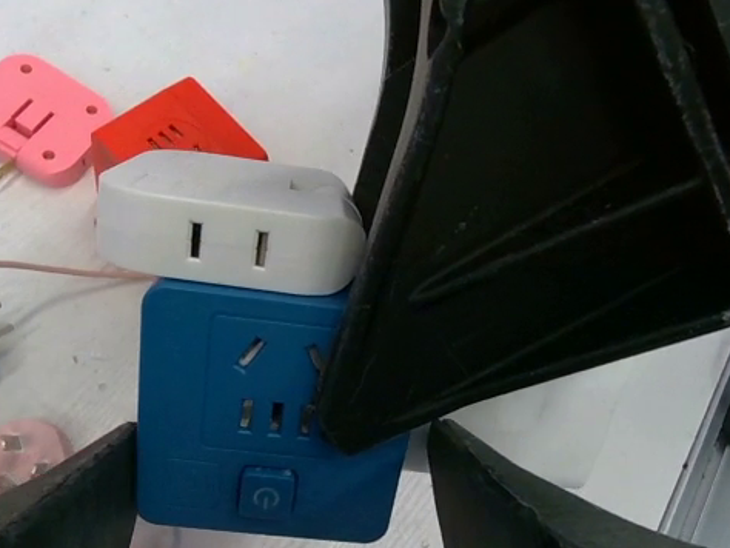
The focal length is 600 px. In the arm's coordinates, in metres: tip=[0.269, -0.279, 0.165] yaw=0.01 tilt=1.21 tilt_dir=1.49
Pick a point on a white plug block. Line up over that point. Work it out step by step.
White plug block: at (222, 225)
Going straight down, the gripper lands at: (289, 430)
Error right in the picture ≈ -0.023 m
Error up in the picture ≈ 0.029 m
Picture right, in the arm's axes = (cos(yaw), sin(yaw)) = (cos(0.01), sin(0.01)) = (1.000, 0.010)
Picture up, in the arm's axes = (-sin(yaw), cos(yaw)) = (-0.010, 1.000)
Move = error right * picture right + error up * picture up = -0.023 * (1.000, 0.010) + 0.029 * (-0.010, 1.000) = (-0.023, 0.029) m
Goal = tip + move = (0.269, -0.279) + (-0.023, 0.029) = (0.246, -0.250) m
Length of the move = sqrt((-0.023)^2 + 0.029^2) = 0.037 m
Lined up to begin with (within 0.02 m)? 0.037 >= 0.02, so no
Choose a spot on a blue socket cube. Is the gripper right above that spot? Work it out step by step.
Blue socket cube: at (259, 417)
Going straight down, the gripper lands at: (289, 430)
Error right in the picture ≈ -0.011 m
Error up in the picture ≈ -0.002 m
Picture right, in the arm's axes = (cos(yaw), sin(yaw)) = (cos(0.01), sin(0.01)) = (1.000, 0.010)
Picture up, in the arm's axes = (-sin(yaw), cos(yaw)) = (-0.010, 1.000)
Move = error right * picture right + error up * picture up = -0.011 * (1.000, 0.010) + (-0.002) * (-0.010, 1.000) = (-0.011, -0.002) m
Goal = tip + move = (0.269, -0.279) + (-0.011, -0.002) = (0.258, -0.281) m
Length of the move = sqrt((-0.011)^2 + (-0.002)^2) = 0.011 m
Lined up (within 0.02 m)? 0.011 < 0.02, so yes
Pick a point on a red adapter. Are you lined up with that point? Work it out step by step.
Red adapter: at (180, 122)
Going straight down, the gripper lands at: (289, 430)
Error right in the picture ≈ -0.035 m
Error up in the picture ≈ 0.159 m
Picture right, in the arm's axes = (cos(yaw), sin(yaw)) = (cos(0.01), sin(0.01)) = (1.000, 0.010)
Picture up, in the arm's axes = (-sin(yaw), cos(yaw)) = (-0.010, 1.000)
Move = error right * picture right + error up * picture up = -0.035 * (1.000, 0.010) + 0.159 * (-0.010, 1.000) = (-0.037, 0.159) m
Goal = tip + move = (0.269, -0.279) + (-0.037, 0.159) = (0.232, -0.120) m
Length of the move = sqrt((-0.037)^2 + 0.159^2) = 0.163 m
Lined up (within 0.02 m)? 0.163 >= 0.02, so no
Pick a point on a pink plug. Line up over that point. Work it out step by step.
Pink plug: at (33, 117)
Going straight down, the gripper lands at: (289, 430)
Error right in the picture ≈ -0.109 m
Error up in the picture ≈ 0.180 m
Picture right, in the arm's axes = (cos(yaw), sin(yaw)) = (cos(0.01), sin(0.01)) = (1.000, 0.010)
Picture up, in the arm's axes = (-sin(yaw), cos(yaw)) = (-0.010, 1.000)
Move = error right * picture right + error up * picture up = -0.109 * (1.000, 0.010) + 0.180 * (-0.010, 1.000) = (-0.111, 0.179) m
Goal = tip + move = (0.269, -0.279) + (-0.111, 0.179) = (0.158, -0.100) m
Length of the move = sqrt((-0.111)^2 + 0.179^2) = 0.211 m
Lined up to begin with (within 0.02 m)? 0.211 >= 0.02, so no
